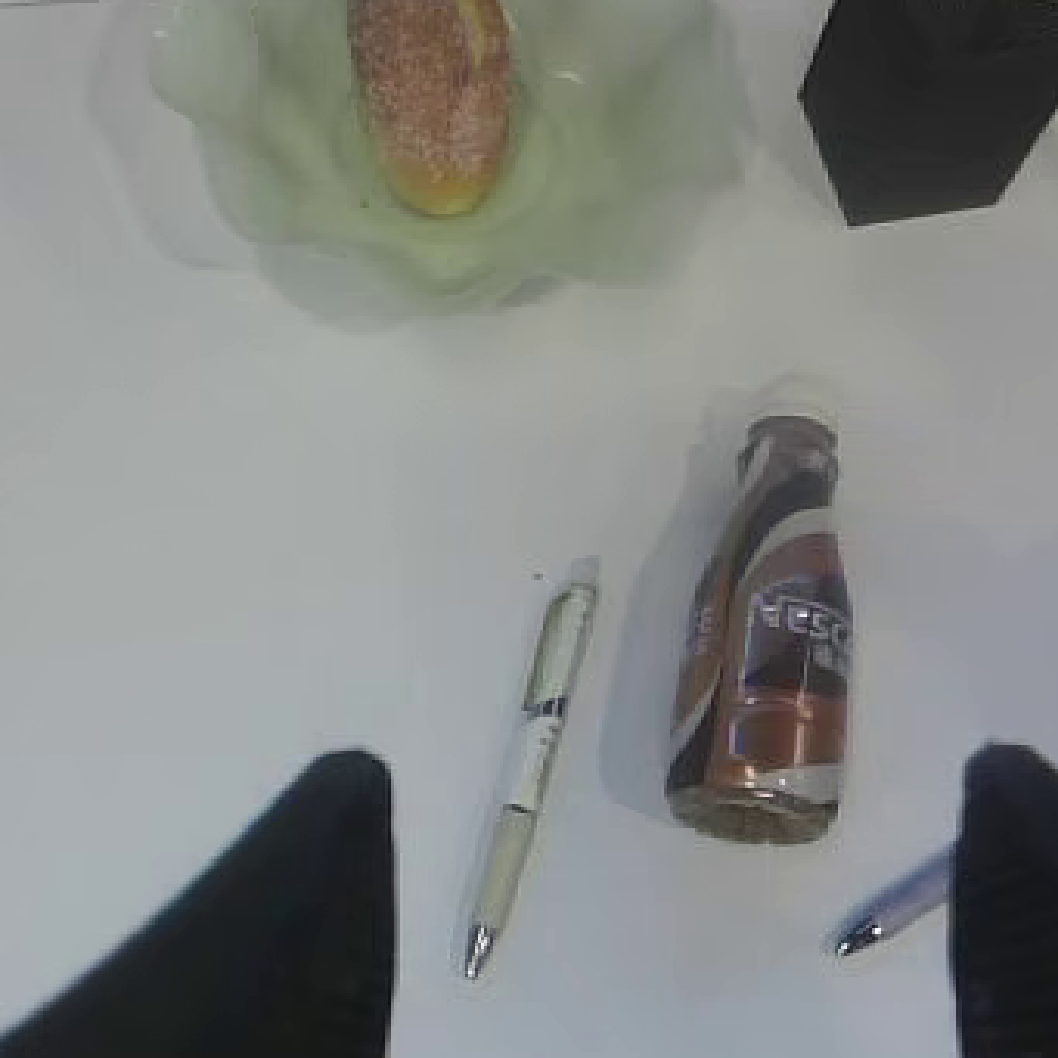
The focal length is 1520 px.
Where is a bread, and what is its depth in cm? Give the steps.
Pixel: (429, 26)
Edges: (362, 93), (510, 75)
Apparent size = sqrt((510 - 362)**2 + (93 - 75)**2) = 149 px
True size ~ 5.6 cm
Distance = focal length * true size / apparent size = 1520 * 5.6 / 149 = 57.1 cm
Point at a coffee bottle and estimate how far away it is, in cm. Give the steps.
Pixel: (764, 674)
Edges: (694, 603), (848, 620)
Apparent size = sqrt((848 - 694)**2 + (620 - 603)**2) = 155 px
True size ~ 5.2 cm
Distance = focal length * true size / apparent size = 1520 * 5.2 / 155 = 51.0 cm
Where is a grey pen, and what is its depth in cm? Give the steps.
Pixel: (566, 628)
Edges: (468, 979), (584, 560)
Apparent size = sqrt((584 - 468)**2 + (979 - 560)**2) = 435 px
True size ~ 14.9 cm
Distance = focal length * true size / apparent size = 1520 * 14.9 / 435 = 52.1 cm
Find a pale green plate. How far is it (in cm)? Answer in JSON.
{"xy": [628, 103], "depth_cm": 62.8}
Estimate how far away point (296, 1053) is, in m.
0.092
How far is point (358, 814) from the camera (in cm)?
10.5
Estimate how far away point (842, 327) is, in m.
0.620
